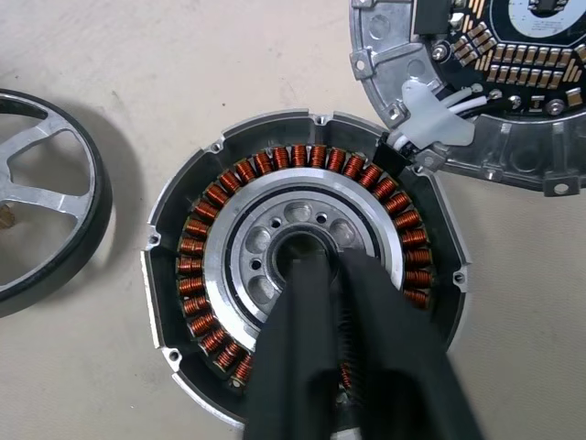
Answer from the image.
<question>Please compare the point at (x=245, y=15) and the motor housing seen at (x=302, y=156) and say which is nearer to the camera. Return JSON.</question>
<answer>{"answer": "motor housing seen at (x=302, y=156)"}</answer>
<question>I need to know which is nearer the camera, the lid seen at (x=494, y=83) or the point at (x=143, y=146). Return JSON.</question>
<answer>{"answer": "lid seen at (x=494, y=83)"}</answer>
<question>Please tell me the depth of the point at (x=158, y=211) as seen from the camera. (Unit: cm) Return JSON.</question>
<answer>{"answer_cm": 11.0}</answer>
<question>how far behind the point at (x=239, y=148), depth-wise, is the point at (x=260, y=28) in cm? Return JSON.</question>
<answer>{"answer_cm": 3.7}</answer>
